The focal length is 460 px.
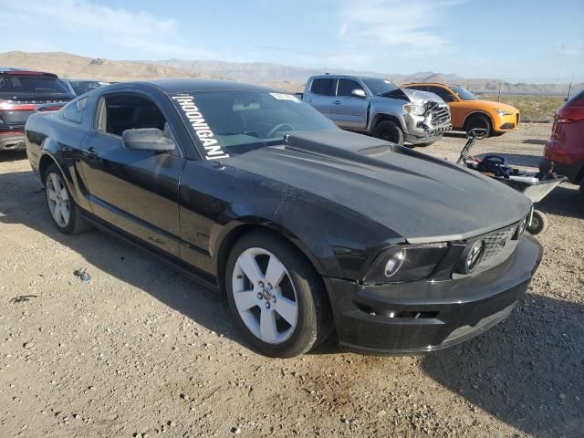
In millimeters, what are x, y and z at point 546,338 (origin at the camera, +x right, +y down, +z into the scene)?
(1636, 772, 2965)

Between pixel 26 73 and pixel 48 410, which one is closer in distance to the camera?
pixel 48 410

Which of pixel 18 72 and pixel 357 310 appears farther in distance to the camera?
pixel 18 72

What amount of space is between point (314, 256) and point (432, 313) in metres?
0.63

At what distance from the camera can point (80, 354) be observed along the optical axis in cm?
278

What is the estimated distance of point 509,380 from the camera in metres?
2.58

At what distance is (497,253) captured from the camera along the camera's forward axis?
257 centimetres

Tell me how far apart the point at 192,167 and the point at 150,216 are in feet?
2.04

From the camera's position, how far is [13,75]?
27.1ft

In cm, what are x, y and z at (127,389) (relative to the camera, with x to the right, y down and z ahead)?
(-89, 92, 248)

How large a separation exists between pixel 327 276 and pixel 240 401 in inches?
31.7

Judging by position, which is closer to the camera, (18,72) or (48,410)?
(48,410)

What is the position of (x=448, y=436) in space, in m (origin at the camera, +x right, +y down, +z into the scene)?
(0.74, 1.03, 2.19)

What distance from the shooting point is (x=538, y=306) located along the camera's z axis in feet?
11.0

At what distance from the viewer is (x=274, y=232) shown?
255 centimetres

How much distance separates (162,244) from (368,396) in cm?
176

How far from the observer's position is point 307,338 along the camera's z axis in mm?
2484

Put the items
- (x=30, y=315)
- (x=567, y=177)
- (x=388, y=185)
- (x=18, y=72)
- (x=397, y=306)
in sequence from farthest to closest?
(x=18, y=72) > (x=567, y=177) > (x=30, y=315) > (x=388, y=185) > (x=397, y=306)

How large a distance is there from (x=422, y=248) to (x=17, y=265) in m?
3.50

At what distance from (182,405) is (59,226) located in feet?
10.1

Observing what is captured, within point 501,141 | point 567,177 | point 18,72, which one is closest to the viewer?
point 567,177

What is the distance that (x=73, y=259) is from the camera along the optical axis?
410cm

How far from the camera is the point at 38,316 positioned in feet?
10.5
